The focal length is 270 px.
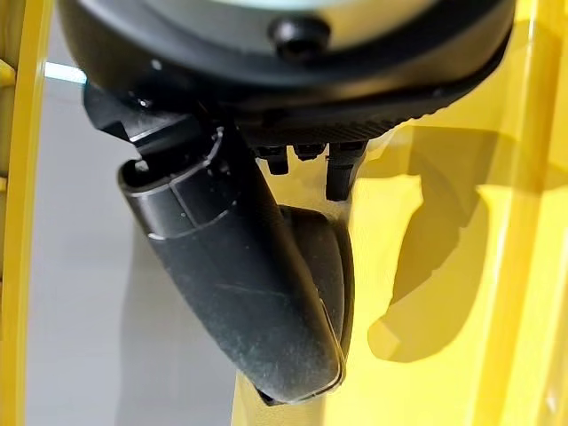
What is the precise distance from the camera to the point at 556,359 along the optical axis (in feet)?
0.233

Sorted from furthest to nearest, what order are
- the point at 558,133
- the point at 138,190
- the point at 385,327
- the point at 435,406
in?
the point at 385,327, the point at 435,406, the point at 558,133, the point at 138,190

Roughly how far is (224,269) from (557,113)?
0.335 feet

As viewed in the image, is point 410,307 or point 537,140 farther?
point 410,307

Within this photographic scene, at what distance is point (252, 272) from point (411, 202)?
9.8 cm

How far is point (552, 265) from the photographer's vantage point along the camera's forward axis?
0.075 meters

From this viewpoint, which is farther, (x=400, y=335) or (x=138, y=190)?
(x=400, y=335)

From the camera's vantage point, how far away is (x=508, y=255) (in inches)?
3.30

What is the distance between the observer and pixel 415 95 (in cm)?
5.2

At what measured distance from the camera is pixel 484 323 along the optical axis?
0.289 ft

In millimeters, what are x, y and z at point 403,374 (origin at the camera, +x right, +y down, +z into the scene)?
(53, 68, 118)

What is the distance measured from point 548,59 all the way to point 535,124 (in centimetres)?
2.1

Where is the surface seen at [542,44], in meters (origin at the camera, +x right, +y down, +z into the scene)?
(0.081, -0.055, 0.081)

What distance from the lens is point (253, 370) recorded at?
6.3 cm

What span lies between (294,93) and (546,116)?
0.280 feet

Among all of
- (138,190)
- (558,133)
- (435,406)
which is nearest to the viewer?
(138,190)

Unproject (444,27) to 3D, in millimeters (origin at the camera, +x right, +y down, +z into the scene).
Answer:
(26, -31, 43)

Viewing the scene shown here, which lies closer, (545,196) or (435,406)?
(545,196)

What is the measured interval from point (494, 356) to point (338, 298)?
0.250 ft

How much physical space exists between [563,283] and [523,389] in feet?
0.109

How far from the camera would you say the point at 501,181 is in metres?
0.087

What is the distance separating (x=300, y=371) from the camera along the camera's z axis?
6.6 cm

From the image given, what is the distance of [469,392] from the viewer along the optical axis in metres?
0.090
